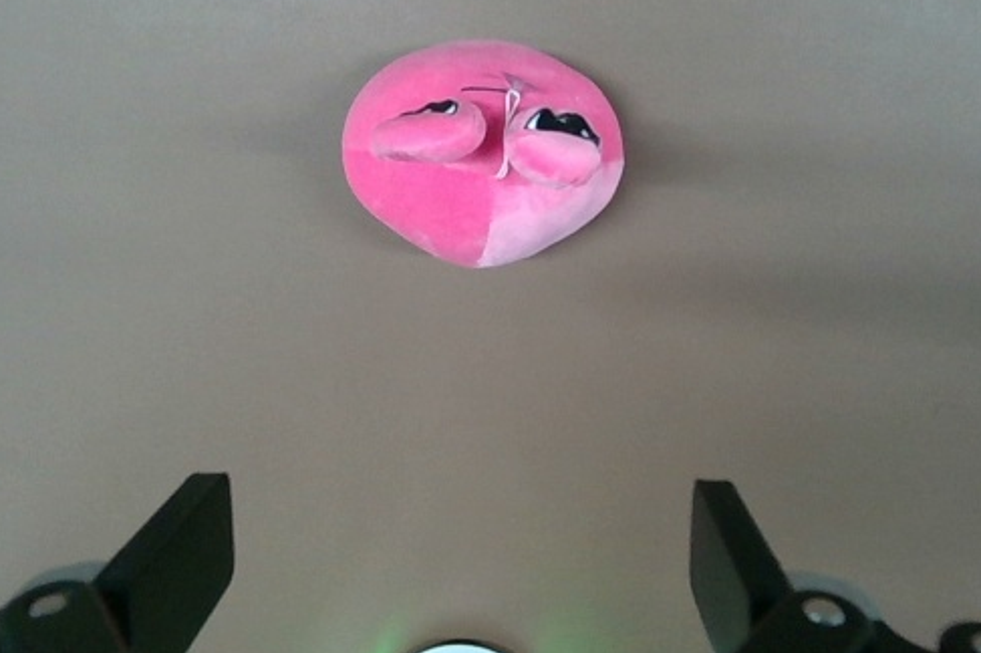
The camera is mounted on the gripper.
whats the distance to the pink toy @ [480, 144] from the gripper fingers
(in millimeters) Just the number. 278
